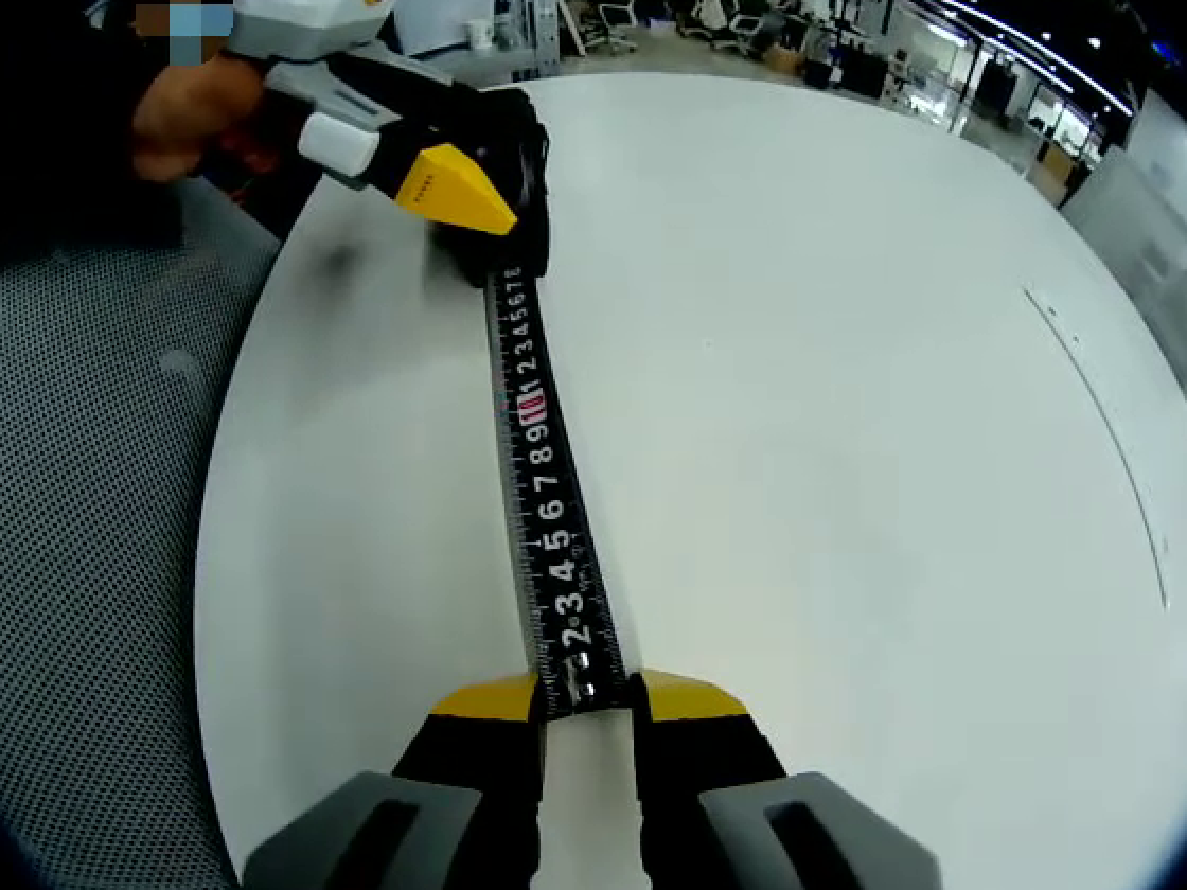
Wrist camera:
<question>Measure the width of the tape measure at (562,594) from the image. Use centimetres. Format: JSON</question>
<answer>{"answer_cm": 2.4}</answer>
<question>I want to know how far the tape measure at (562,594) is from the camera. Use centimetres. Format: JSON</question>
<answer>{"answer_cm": 12.4}</answer>
